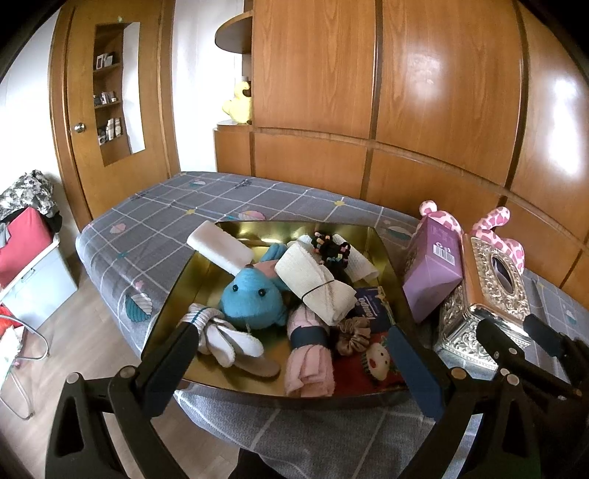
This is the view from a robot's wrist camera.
I'm trying to tell which is farther from the camera, the blue plush toy seen at (x=250, y=301) or the gold tray seen at (x=201, y=282).
=> The gold tray.
how wide the cream cloth roll seen at (x=330, y=301) is?
=> 0.044 m.
Pick the nearer of the cream cloth roll seen at (x=330, y=301) and the banded pink towel roll seen at (x=309, y=366).
=> The banded pink towel roll.
